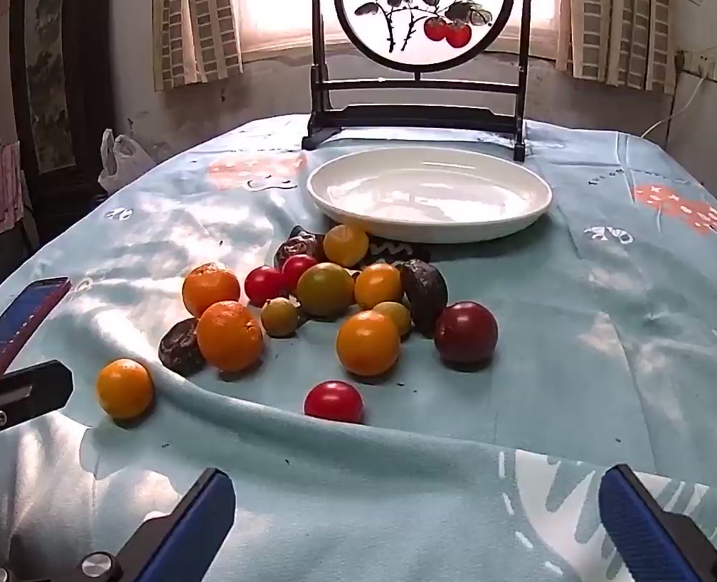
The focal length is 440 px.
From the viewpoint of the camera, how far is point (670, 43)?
0.802 metres

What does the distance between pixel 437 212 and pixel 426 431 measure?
0.281 m

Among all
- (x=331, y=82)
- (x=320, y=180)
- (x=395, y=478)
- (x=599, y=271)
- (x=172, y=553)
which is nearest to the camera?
(x=172, y=553)

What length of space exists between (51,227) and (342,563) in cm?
211.9

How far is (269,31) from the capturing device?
129.8 cm

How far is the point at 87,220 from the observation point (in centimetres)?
54.2

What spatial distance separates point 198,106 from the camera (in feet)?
4.835

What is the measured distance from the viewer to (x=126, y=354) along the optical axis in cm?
27.3

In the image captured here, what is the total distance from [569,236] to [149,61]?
1704 millimetres

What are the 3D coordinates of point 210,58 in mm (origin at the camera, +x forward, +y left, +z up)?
(1256, 509, 780)

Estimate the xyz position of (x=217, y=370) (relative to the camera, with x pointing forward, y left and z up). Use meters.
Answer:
(0.279, 0.095, -0.051)

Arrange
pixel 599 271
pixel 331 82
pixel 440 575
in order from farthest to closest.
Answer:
pixel 331 82
pixel 599 271
pixel 440 575

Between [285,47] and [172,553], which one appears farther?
[285,47]

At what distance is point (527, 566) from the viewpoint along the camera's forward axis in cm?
13.7

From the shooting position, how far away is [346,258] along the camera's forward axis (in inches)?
14.42

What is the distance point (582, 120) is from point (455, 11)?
763 mm

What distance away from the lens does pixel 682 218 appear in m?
0.410

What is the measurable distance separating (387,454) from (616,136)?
815 mm

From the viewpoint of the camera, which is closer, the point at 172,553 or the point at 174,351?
the point at 172,553

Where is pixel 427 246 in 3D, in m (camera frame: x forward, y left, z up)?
(0.393, -0.062, 0.041)

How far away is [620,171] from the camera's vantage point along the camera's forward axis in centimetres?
54.2

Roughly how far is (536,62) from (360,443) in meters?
1.282

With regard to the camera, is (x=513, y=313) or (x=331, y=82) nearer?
(x=513, y=313)
